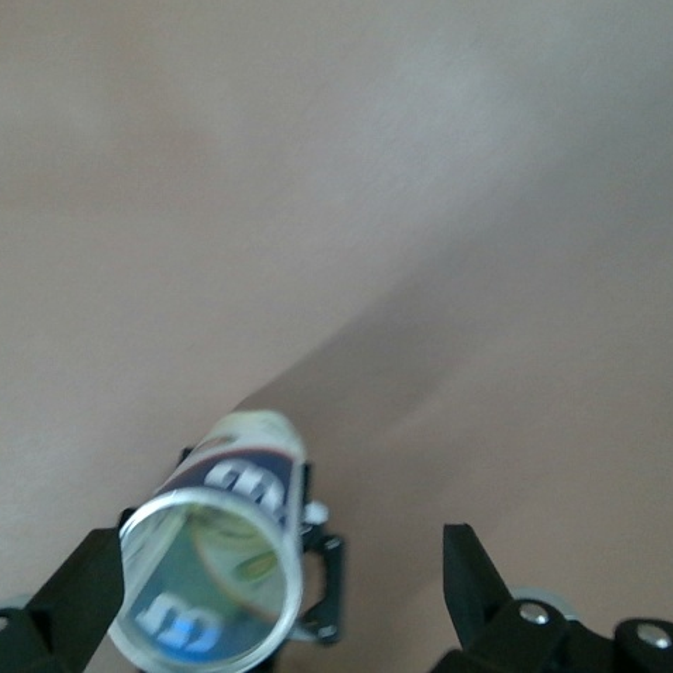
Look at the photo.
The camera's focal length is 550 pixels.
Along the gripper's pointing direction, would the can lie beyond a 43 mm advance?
Yes

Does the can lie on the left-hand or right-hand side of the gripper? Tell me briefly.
I'd say left.

